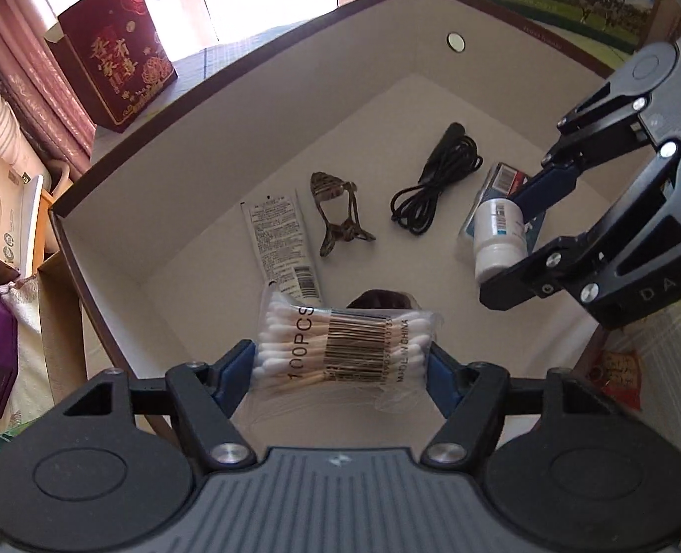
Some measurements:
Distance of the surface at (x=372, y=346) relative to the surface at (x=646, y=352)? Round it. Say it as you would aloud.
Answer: ten inches
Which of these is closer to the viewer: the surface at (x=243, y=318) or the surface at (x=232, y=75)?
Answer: the surface at (x=232, y=75)
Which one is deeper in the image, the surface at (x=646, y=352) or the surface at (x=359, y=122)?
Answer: the surface at (x=359, y=122)
